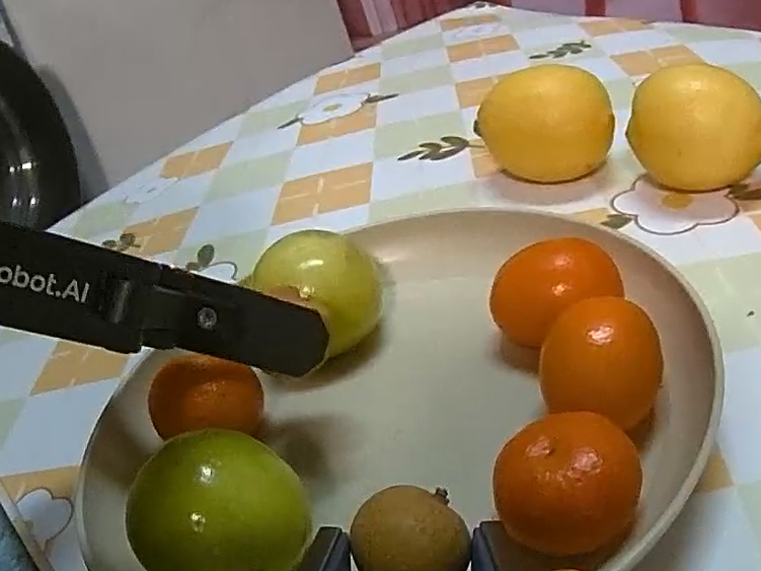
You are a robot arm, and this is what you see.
### the orange fruit at (565, 483), width
3.5 cm

### depth check: the orange fruit at (565, 483) vs the pale plate at (425, 406), which is farther
The pale plate

### Now determine: the green fruit at (217, 506) or the round yellow lemon at (700, 131), which is farther from the camera?
The round yellow lemon

